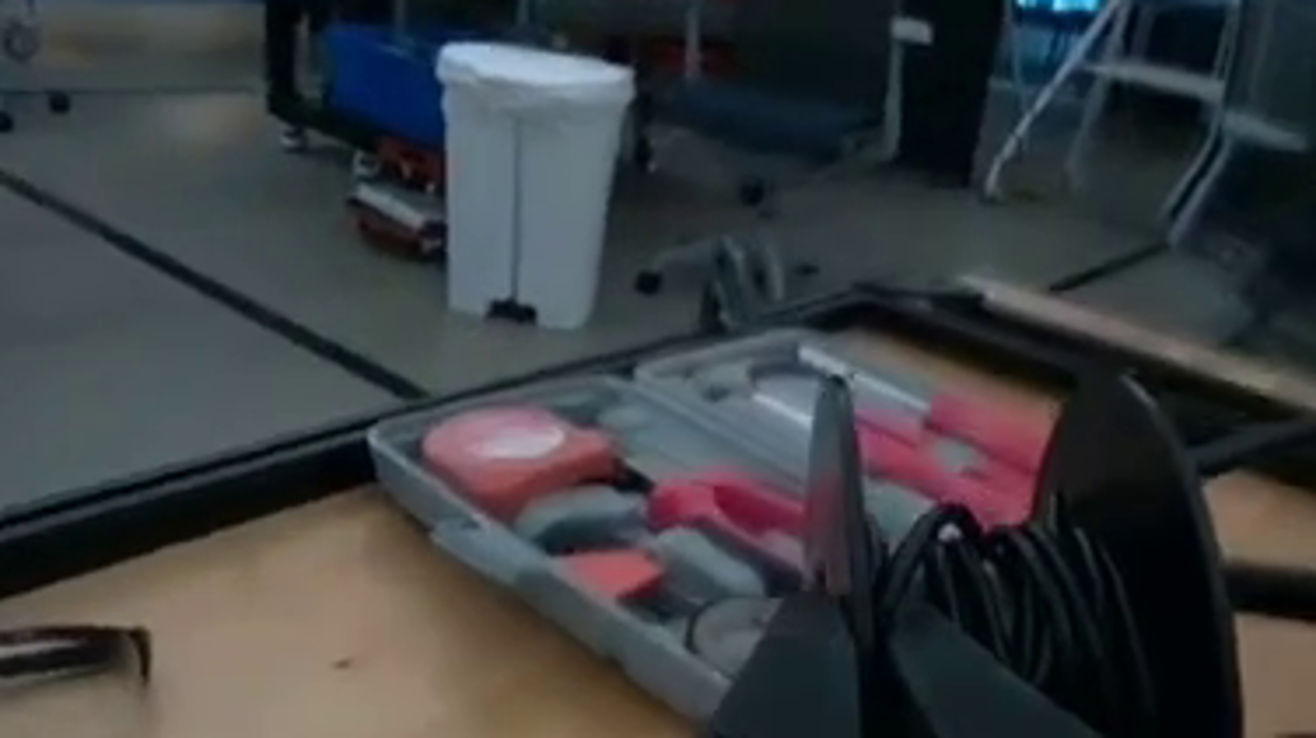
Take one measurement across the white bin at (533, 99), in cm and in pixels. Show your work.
Real size ≈ 37.2 cm
Opposite edges: (448, 172), (607, 198)
Size in pixels = √((607 − 448)² + (198 − 172)²) = 161 px
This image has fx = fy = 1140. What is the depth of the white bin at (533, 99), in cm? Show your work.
Distance from the camera = focal length × real size / size in pixels = 1140 × 37.2 / 161 = 263.4 cm
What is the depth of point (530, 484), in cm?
39.5
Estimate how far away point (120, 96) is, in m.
4.273
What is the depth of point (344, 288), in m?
2.816
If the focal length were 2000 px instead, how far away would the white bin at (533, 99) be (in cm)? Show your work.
Distance from the camera = focal length × real size / size in pixels = 2000 × 37.2 / 161 = 462.1 cm
